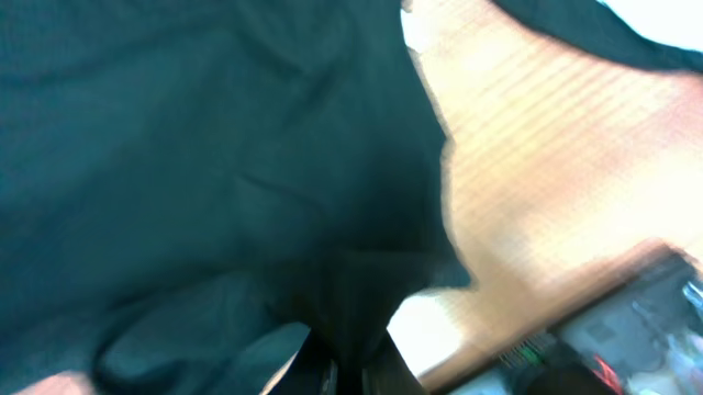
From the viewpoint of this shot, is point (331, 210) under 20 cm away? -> no
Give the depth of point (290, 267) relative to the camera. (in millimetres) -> 288 mm
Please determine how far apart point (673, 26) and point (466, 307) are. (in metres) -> 0.272 m
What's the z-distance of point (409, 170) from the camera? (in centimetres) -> 28.5 cm
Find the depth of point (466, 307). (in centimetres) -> 30.2 cm
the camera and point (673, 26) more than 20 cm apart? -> yes
